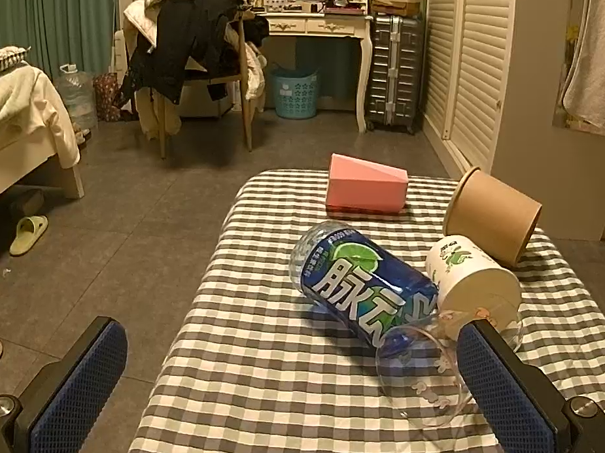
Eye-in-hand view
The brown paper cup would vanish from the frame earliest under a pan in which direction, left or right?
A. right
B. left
B
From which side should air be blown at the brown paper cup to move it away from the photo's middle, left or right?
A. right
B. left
B
